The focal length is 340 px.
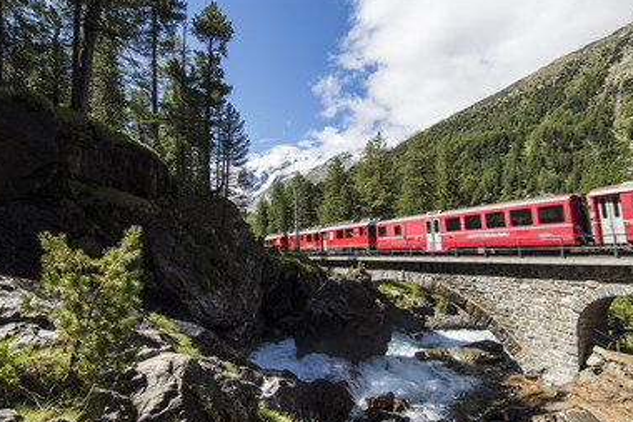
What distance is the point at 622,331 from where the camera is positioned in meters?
14.9

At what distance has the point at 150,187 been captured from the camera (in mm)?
16749

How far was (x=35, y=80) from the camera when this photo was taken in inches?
949

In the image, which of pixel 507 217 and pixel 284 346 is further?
pixel 284 346

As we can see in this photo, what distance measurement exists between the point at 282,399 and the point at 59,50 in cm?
2673

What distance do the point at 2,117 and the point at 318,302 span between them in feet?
60.2

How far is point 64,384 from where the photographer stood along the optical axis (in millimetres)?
4333

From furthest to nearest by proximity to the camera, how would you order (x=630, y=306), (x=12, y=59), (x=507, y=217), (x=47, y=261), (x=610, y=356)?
(x=630, y=306)
(x=12, y=59)
(x=507, y=217)
(x=610, y=356)
(x=47, y=261)

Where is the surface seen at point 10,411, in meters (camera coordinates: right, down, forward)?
(-3.28, 2.15, 3.58)

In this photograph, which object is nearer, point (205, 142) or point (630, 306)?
point (205, 142)

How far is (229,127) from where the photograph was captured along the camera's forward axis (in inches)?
1373

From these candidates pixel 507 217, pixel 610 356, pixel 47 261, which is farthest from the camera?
pixel 507 217

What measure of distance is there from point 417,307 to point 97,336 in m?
30.5

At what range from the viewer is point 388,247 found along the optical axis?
25.7 metres

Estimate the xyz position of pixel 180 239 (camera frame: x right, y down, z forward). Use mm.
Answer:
(-6896, 1487, 17149)

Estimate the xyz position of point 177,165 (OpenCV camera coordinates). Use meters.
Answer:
(-10.93, -3.47, 26.64)

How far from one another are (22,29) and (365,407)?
95.8 feet

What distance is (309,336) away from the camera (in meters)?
22.5

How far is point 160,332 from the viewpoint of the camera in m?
8.54

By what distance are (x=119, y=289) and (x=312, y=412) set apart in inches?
489

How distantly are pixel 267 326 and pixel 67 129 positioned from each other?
55.7 feet

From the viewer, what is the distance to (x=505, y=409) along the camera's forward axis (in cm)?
1376

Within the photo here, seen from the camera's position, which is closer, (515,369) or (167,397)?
(167,397)
